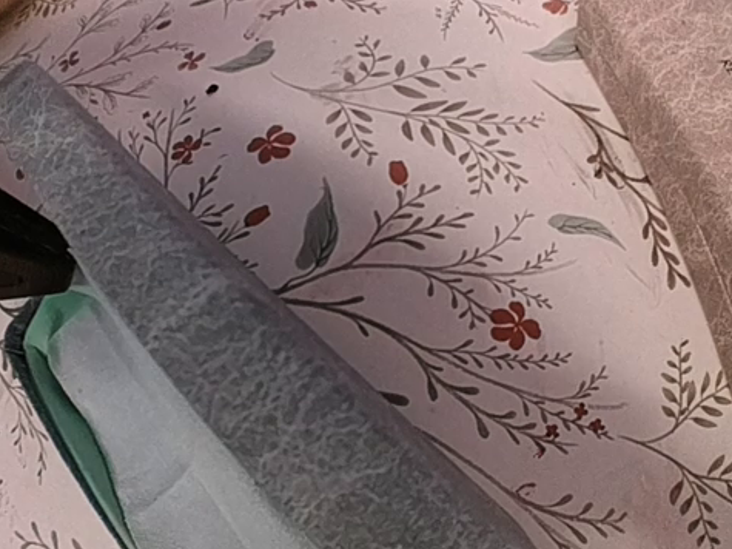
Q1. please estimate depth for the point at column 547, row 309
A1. Approximately 14.6 centimeters

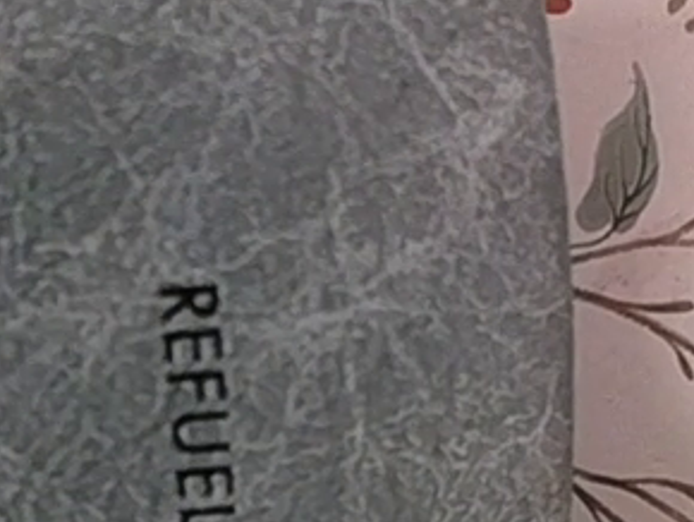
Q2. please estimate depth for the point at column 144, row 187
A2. Approximately 6.1 centimeters

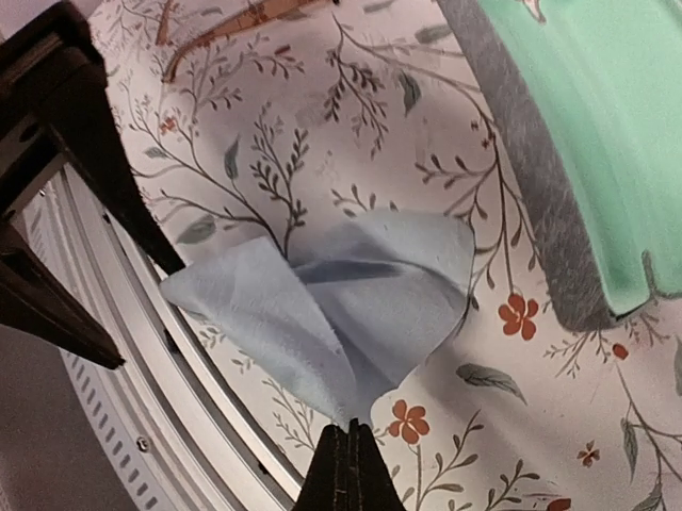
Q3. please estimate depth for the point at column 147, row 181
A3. Approximately 22.1 centimeters

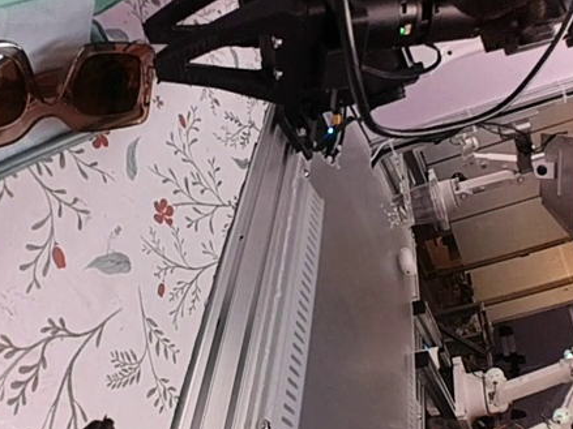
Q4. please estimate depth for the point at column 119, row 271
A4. Approximately 22.0 centimeters

